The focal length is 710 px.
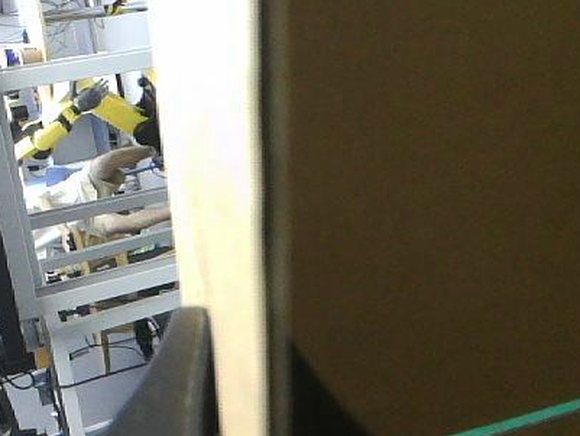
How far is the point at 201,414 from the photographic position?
0.283 ft

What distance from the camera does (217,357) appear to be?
0.329ft

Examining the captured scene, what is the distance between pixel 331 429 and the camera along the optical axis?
0.081 meters

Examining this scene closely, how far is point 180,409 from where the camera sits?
0.085 m

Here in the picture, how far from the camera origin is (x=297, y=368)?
0.095 meters

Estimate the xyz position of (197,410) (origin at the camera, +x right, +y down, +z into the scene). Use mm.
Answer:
(-11, 23, 85)

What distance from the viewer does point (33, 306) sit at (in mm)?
1191

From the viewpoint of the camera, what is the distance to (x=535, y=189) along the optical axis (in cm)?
10.0

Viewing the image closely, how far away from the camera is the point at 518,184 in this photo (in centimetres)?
9.9

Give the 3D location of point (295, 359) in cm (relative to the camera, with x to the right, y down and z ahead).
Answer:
(0.1, 1.9, 9.6)

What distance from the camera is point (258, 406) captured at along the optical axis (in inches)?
3.40
